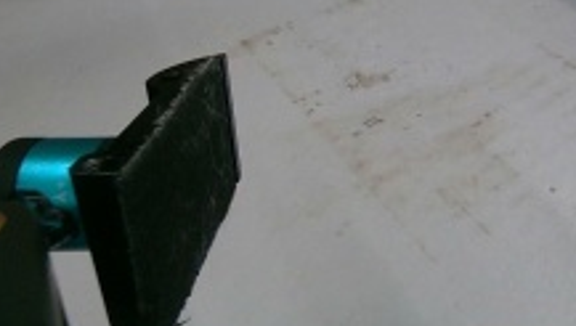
<question>Please tell me the depth of the surface at column 362, row 46 as seen from the camera. A rough figure will do.</question>
<answer>Maybe 12 inches.</answer>
<question>The surface at column 168, row 115 is it farther from camera than the surface at column 349, row 223? (Y/N)</question>
<answer>N</answer>
<question>How far are the surface at column 558, row 178 and the surface at column 380, row 1 from each other? A rough figure will do.</question>
<answer>6 inches or so.</answer>
<question>From where this photo was taken, how far away is the surface at column 311, row 242? A rough figure will do.</question>
<answer>I'd estimate 8 inches.</answer>
